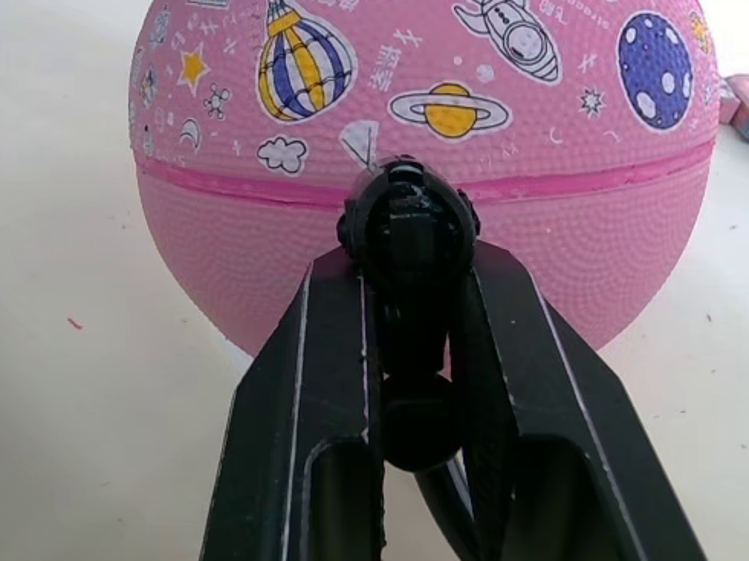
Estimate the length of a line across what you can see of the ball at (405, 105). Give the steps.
Real size ≈ 13.1 cm
Edge pixels: (130, 111), (715, 100)
Size in pixels = √((715 − 130)² + (111 − 100)²) = 585 px
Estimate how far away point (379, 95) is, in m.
0.107
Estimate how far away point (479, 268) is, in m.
0.081
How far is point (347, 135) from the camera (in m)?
0.108
